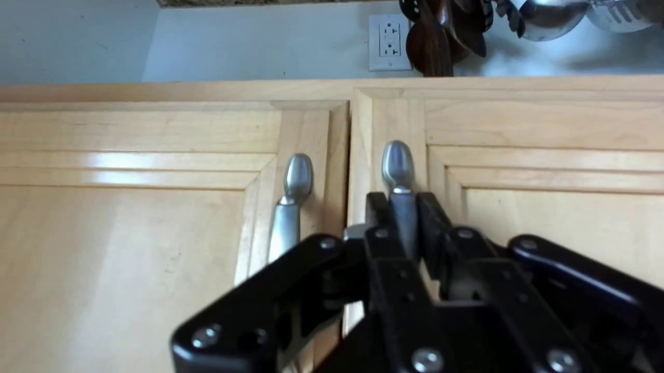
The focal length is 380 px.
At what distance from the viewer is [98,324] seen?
198mm

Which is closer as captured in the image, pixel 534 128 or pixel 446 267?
pixel 446 267

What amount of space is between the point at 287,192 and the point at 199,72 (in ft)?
1.745

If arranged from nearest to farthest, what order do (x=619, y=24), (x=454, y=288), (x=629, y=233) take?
(x=454, y=288) → (x=629, y=233) → (x=619, y=24)

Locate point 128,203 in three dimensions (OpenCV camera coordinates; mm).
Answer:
(-118, 9, 218)

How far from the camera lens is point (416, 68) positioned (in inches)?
22.59

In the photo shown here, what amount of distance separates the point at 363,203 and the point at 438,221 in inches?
2.22

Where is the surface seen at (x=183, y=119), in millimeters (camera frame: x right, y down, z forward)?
(-88, -40, 223)

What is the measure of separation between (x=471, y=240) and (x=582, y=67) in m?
0.595

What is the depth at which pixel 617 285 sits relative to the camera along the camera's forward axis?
10.1 cm

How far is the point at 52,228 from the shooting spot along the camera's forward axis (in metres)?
0.218

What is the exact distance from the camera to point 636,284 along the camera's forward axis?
0.102 meters

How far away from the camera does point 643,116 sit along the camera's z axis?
0.662ft

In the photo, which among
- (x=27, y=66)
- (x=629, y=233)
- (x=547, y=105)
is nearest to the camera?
(x=629, y=233)

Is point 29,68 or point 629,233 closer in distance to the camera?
point 629,233

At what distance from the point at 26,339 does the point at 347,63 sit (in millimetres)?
539

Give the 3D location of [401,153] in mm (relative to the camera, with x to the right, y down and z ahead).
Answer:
(33, -17, 188)

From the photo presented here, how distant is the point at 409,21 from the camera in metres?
0.626

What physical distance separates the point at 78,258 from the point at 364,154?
16.8cm

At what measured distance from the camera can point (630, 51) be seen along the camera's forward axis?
577mm

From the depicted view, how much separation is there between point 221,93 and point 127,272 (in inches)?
4.71

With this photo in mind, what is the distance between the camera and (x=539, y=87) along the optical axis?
0.220 m
